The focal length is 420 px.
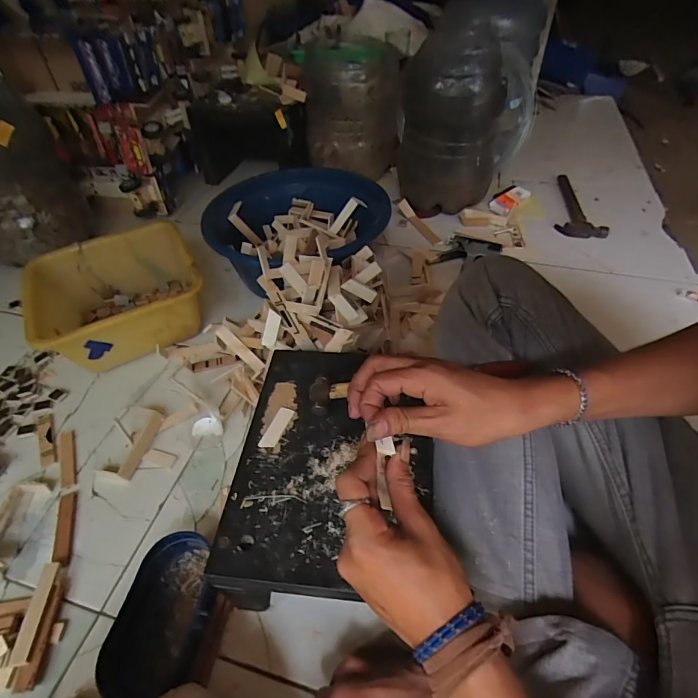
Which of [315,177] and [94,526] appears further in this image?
[315,177]

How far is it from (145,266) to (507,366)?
2.350 ft

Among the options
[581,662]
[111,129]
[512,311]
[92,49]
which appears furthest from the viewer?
[111,129]

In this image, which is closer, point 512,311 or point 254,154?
point 512,311

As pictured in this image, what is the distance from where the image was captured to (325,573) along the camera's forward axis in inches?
14.47

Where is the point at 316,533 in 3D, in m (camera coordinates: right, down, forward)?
(-0.031, 0.174, 0.392)

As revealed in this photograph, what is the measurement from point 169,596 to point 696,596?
1.645 ft

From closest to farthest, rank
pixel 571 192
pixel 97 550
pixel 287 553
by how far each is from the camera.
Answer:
pixel 287 553 < pixel 97 550 < pixel 571 192

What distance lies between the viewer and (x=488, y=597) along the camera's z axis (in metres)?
0.37

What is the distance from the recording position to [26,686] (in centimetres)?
41.7

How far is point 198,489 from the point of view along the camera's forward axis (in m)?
0.57

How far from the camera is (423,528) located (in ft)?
0.96

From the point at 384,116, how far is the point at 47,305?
0.84m

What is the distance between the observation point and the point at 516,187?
1080 mm

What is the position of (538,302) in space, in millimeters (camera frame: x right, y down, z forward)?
(211, -51, 461)

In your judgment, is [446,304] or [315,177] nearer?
[446,304]

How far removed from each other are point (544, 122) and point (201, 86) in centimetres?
103.8

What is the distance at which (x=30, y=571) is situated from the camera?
50.7 centimetres

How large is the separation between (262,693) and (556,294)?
523mm

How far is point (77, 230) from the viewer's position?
35.00 inches

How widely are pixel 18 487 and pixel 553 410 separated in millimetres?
662

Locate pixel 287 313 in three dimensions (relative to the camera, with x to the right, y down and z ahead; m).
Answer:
(-0.087, -0.050, 0.588)

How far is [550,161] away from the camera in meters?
1.19
